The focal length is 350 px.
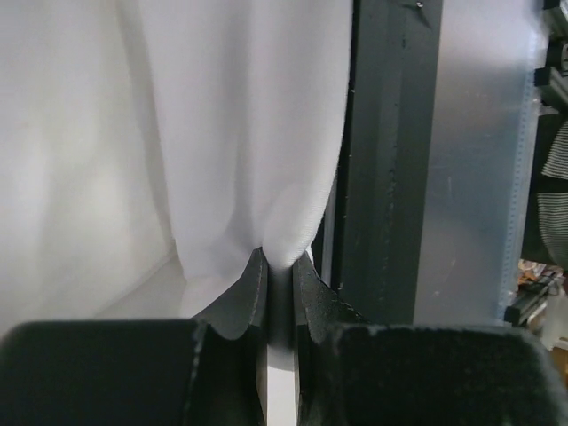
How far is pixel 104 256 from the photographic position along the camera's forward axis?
5.80 inches

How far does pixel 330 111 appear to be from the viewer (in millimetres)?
135

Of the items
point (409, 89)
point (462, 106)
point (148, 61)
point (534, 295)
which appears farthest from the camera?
point (534, 295)

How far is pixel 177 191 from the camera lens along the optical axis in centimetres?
16.0

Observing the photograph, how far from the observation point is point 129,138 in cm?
14.4

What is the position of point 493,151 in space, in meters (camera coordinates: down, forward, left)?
(-0.106, 0.507, -0.301)

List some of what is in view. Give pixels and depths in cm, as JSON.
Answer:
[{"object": "table", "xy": [382, 177], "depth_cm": 30.3}, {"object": "white t-shirt", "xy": [240, 133], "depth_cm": 14.9}]

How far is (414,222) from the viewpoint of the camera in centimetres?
35.4

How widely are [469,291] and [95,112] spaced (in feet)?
1.716

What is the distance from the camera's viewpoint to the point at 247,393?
0.199ft

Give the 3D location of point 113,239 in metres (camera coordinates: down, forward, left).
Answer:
(0.007, 0.148, 0.075)

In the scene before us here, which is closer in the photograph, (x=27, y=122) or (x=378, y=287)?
(x=27, y=122)

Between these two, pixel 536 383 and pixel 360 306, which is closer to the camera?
pixel 536 383

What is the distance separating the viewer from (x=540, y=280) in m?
0.879

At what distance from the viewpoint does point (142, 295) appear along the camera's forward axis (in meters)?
0.163

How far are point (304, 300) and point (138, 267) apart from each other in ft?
0.320

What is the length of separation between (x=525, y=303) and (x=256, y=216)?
77.4cm

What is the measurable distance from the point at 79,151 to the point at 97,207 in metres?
0.023
